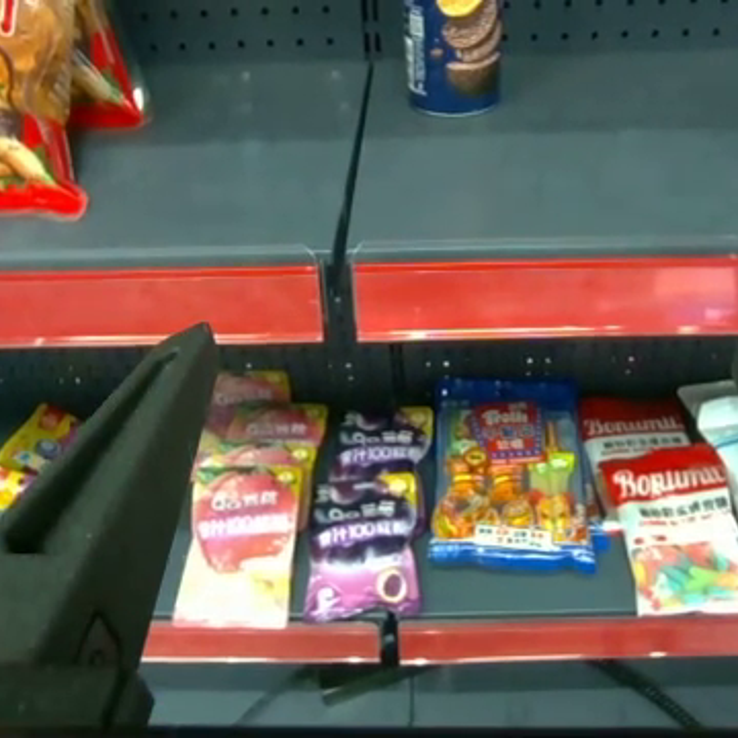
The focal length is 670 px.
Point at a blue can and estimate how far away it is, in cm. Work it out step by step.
Position in the image: (468, 68)
Opposite edges: (406, 58), (499, 58)
Apparent span = 499 - 406 = 93 px
True span: about 6.2 cm
Depth = focal length * true span / apparent span = 670 * 6.2 / 93 = 44.7 cm
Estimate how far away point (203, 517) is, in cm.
67.5
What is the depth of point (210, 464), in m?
0.712
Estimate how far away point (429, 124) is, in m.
0.457
